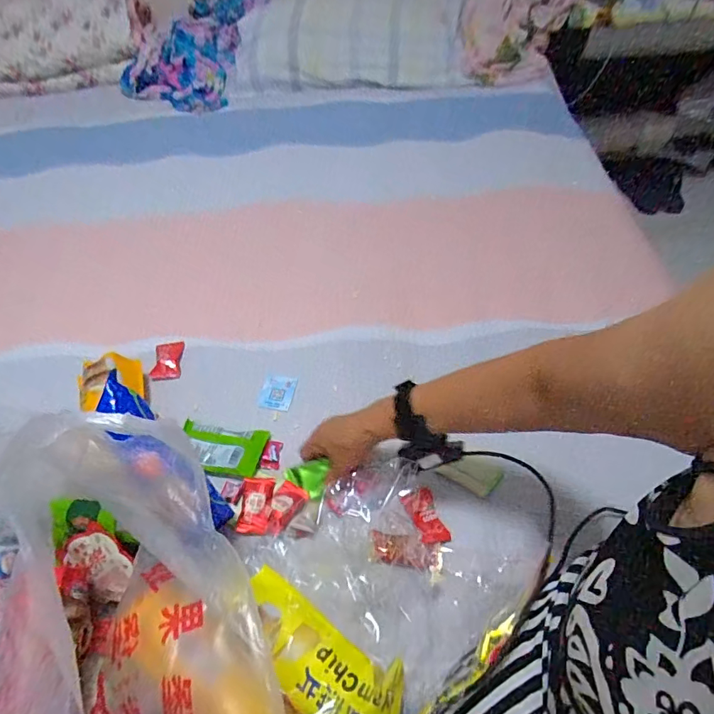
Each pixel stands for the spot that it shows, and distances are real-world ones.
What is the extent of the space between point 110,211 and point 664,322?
4.343ft

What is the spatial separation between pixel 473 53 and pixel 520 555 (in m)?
1.362

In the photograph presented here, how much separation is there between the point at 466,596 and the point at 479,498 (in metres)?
0.128

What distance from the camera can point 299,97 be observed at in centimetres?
130.7

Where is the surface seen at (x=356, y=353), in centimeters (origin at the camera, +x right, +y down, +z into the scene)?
(0.0, -0.1, 73.7)

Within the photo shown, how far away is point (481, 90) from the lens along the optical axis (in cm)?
126.3

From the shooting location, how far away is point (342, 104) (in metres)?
1.308

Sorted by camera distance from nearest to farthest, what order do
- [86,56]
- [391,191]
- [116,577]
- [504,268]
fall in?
[116,577], [504,268], [391,191], [86,56]

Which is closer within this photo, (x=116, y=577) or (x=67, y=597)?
(x=67, y=597)

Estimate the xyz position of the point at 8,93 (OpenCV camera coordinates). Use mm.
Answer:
(-995, -738, 1399)

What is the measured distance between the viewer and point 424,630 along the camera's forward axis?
0.462m

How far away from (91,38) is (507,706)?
1.768 metres

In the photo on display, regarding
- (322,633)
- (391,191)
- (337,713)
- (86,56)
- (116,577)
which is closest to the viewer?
(337,713)

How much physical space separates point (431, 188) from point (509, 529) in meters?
0.960

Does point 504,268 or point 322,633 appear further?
point 504,268

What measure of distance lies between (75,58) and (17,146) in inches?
11.74

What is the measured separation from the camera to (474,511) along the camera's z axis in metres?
0.553

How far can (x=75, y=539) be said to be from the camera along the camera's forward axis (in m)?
0.470

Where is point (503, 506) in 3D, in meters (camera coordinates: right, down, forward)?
(0.185, 0.190, 0.558)

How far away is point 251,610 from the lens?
342mm

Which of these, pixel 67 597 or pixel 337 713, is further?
pixel 67 597

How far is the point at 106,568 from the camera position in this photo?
46.3 cm

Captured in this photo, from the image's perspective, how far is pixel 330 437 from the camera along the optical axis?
543 mm
